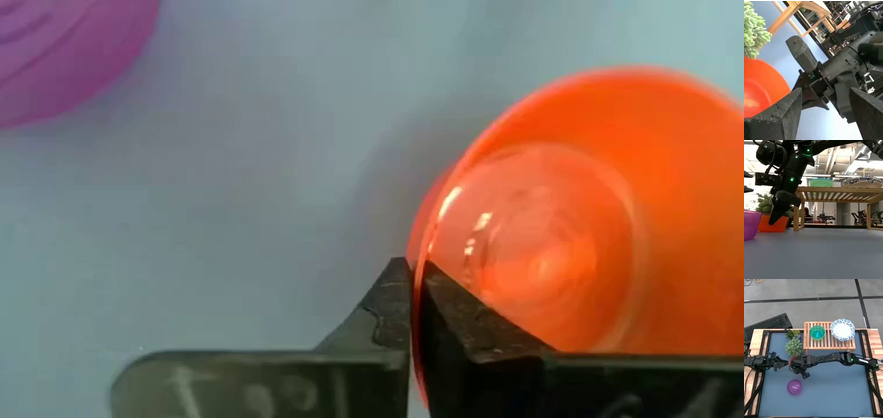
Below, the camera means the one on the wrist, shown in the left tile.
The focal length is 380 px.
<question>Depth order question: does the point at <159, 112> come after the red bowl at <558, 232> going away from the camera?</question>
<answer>No.</answer>
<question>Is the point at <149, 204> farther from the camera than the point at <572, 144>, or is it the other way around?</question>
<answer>The point at <572, 144>.</answer>
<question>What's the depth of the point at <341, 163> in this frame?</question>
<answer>About 13.9 cm.</answer>
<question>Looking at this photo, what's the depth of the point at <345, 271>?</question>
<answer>About 13.9 cm.</answer>
